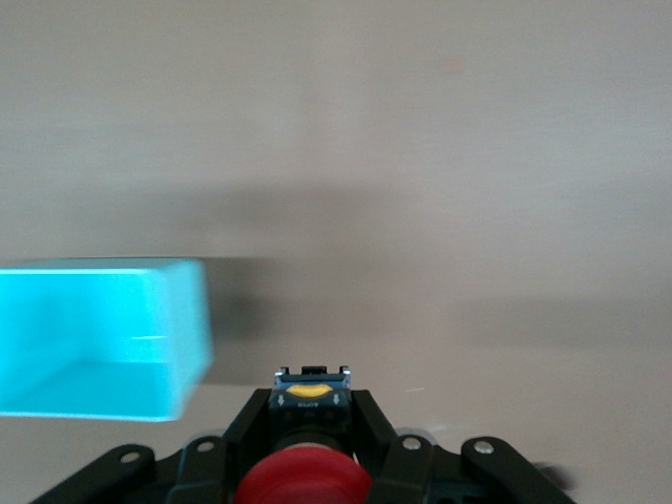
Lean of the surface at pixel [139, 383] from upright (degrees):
4
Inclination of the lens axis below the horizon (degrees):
78
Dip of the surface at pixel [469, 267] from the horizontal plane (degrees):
0
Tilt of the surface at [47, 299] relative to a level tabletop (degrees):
82
